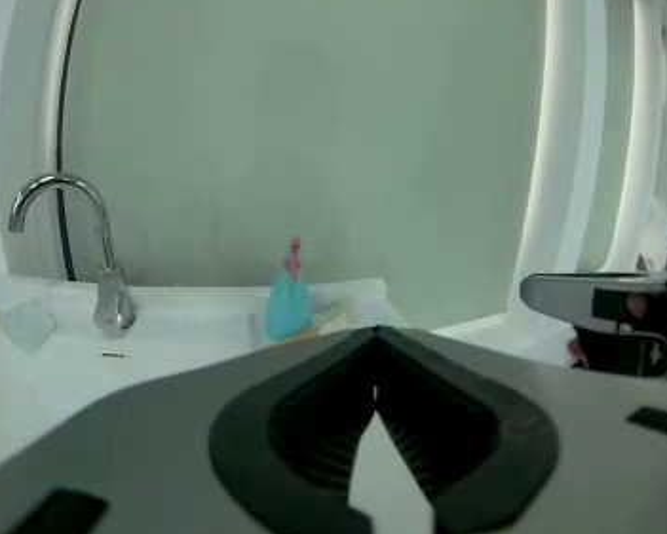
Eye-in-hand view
1. Looking at this photo, would you say pixel column 187, row 90 is nearer to the camera than pixel column 190, row 190?
yes
2. How much distance lies between pixel column 405, row 71 and pixel column 553, row 356, point to point? No need to be exact. Reply in plain English.
My estimate is 54 in.
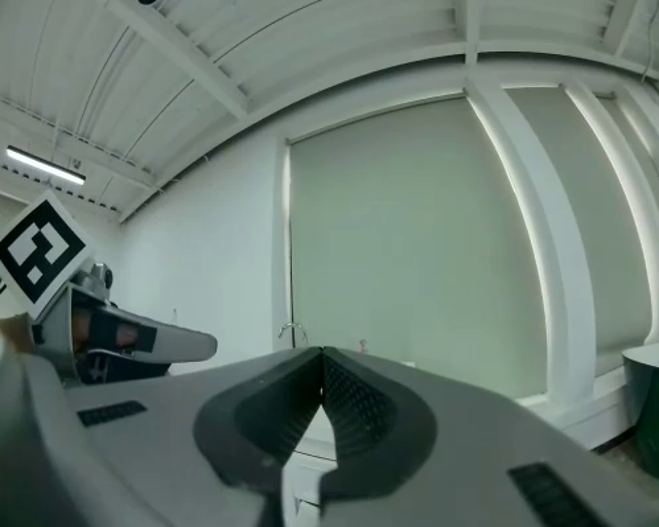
3. Looking at this photo, would you say pixel column 499, row 250 is nearer to the camera than pixel column 301, row 233?
yes
4. How much distance lies between pixel column 301, row 233 and pixel column 307, row 293, point to point? No need to be exact. Reply in plain English.
My estimate is 17 in.
